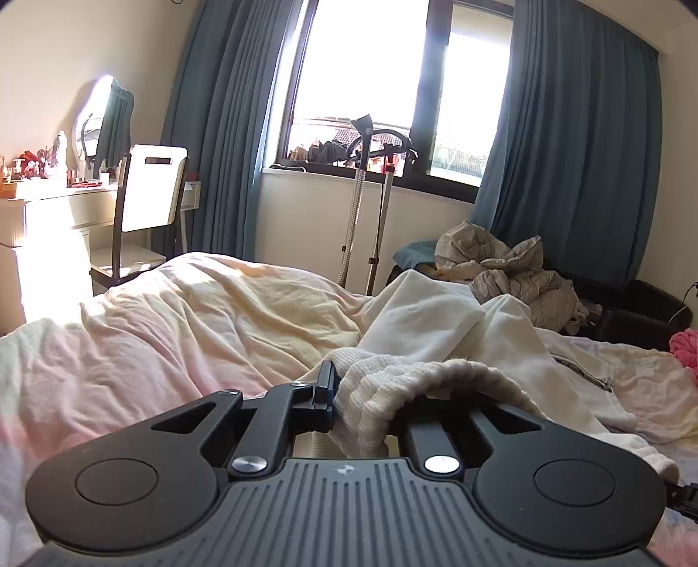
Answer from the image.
Operator: Tell me the distance from the viewpoint to the white zip-up jacket at 441,319. (in m) Roughly is fine.
Robot: 0.4 metres.
Operator: Depth estimate for the bed at 183,314, please. (in m) Roughly is fine.
Robot: 0.4 metres.
Operator: Along the viewing direction, how far away is the chair at 144,205, in m? Roughly is fine.
Robot: 1.1 metres.
Operator: camera to the garment steamer stand at 386,192 distance pls
(in m) Roughly is fine.
Robot: 1.3 metres.
Operator: What's the depth to the surface at 565,76, in m? Roughly is fine.
Robot: 1.2 metres.
